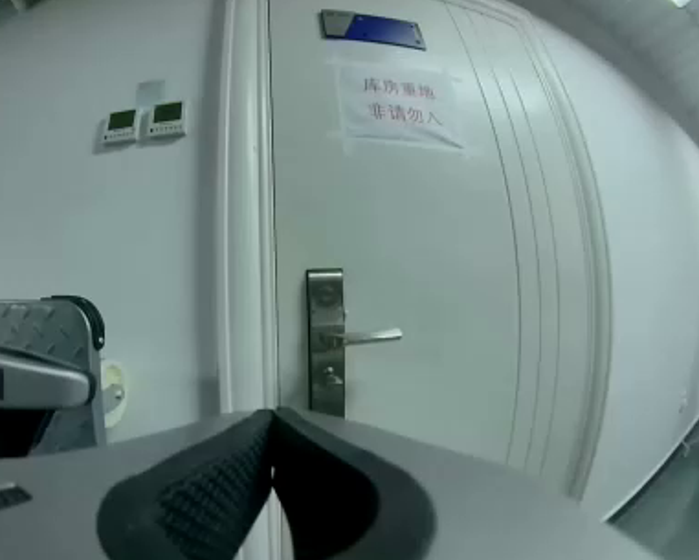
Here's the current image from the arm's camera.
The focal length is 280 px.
- direct distance the lock plate at pixel (323, 342)–the paper notice at pixel (402, 103): 57.7 centimeters.
- the point at (44, 291) camera distance: 35.9 centimeters.
- extra depth of the paper notice at pixel (402, 103) over the lock plate at pixel (323, 342): 9.7 centimeters.
- Distance (the point at (274, 355), the point at (288, 201)): 30.3 centimeters.
